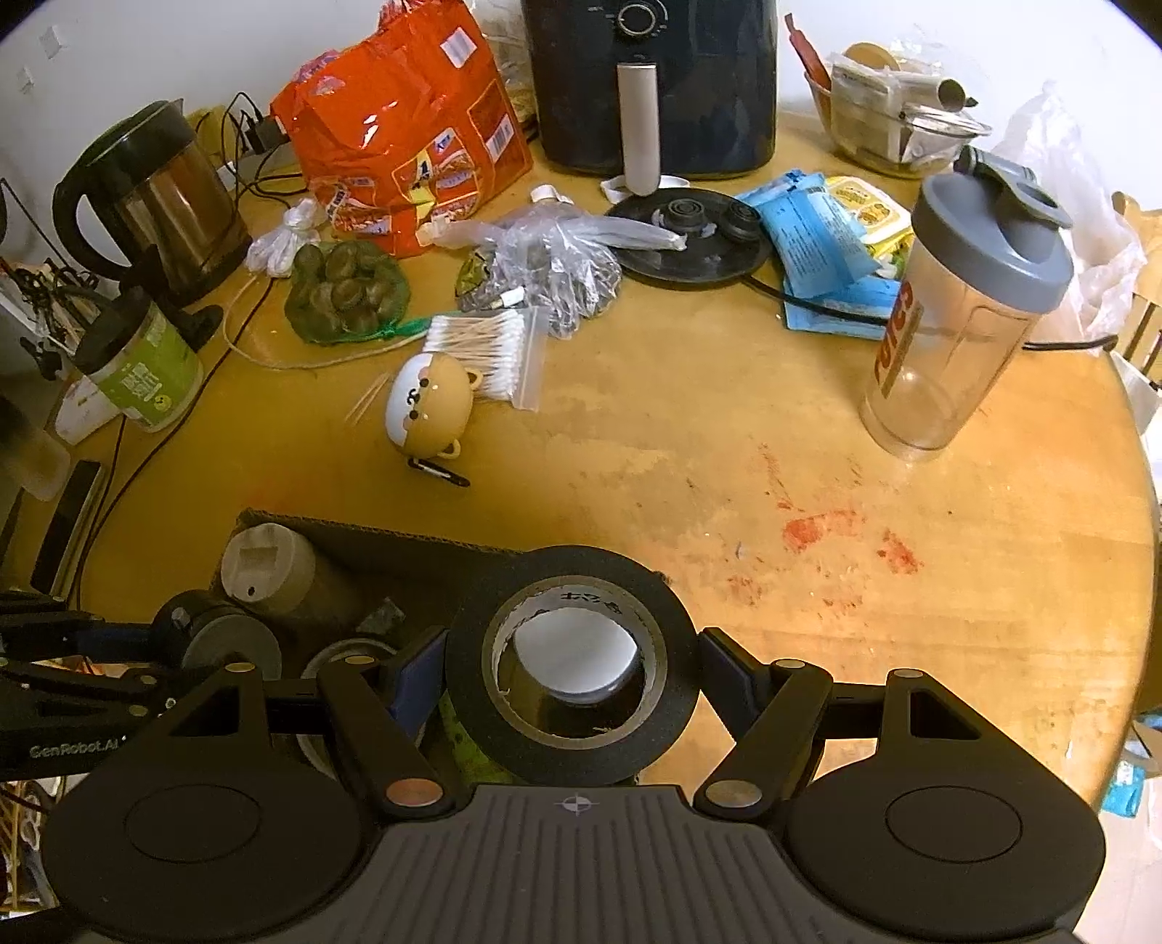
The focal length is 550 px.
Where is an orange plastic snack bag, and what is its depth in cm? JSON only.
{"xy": [401, 125], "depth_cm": 34.6}
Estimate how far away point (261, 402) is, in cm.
41.1
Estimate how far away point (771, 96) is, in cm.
40.0
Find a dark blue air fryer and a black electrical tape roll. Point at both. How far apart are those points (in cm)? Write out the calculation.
Dark blue air fryer: pixel (708, 50), depth ≈ 34.7 cm
Black electrical tape roll: pixel (542, 582), depth ≈ 14.1 cm
Gap in the image plane ≈ 44.6 cm
Depth gap = 34.7 − 14.1 = 20.6 cm
Distance = √(gap in the image plane² + depth gap²) = √(44.6² + 20.6²) = 49.1 cm
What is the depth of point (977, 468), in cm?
30.1
